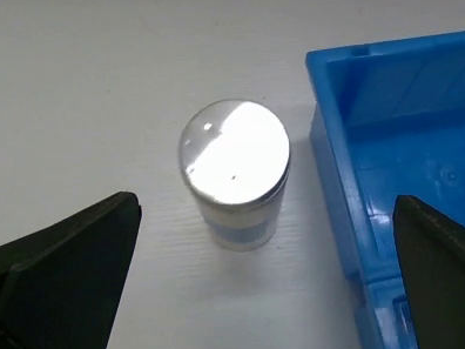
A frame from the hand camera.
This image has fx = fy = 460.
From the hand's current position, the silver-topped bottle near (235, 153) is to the left.
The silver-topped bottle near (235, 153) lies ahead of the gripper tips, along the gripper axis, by 2.7 inches.
